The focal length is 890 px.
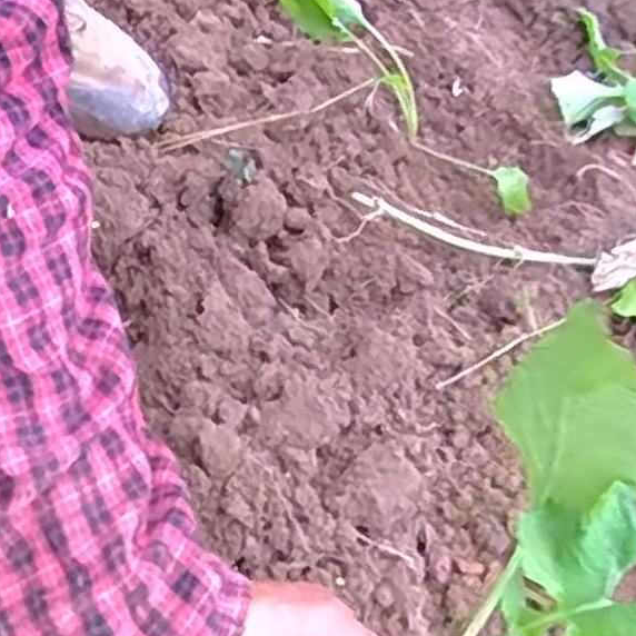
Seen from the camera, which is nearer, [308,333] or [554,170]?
[308,333]

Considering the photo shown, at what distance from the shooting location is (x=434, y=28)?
0.72m

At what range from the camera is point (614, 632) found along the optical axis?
271 mm

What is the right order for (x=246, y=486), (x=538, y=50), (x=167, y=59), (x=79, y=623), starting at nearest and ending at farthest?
1. (x=79, y=623)
2. (x=246, y=486)
3. (x=167, y=59)
4. (x=538, y=50)

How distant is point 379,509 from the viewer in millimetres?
460

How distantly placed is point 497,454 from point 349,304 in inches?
5.19

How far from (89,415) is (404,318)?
0.957 ft

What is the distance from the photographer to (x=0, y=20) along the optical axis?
25.3cm

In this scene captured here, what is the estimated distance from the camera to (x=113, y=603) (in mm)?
294

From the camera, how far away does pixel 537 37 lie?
2.582 ft

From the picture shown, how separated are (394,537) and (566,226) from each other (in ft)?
0.94

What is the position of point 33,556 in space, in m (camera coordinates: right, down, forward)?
(-0.098, 0.082, 0.305)

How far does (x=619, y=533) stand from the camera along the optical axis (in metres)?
0.28

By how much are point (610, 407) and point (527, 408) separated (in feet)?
0.12

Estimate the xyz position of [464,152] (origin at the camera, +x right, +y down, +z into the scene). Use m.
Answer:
(0.112, -0.128, 0.695)

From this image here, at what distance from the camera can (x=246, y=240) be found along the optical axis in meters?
0.57

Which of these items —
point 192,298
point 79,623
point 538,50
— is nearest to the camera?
point 79,623

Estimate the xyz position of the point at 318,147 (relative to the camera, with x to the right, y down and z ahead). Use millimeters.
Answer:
(0, -124, 638)

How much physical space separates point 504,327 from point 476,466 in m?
0.09

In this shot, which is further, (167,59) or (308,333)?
(167,59)

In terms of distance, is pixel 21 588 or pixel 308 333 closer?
pixel 21 588

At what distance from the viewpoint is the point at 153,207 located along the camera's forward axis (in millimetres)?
554

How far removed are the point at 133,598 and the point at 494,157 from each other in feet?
1.65
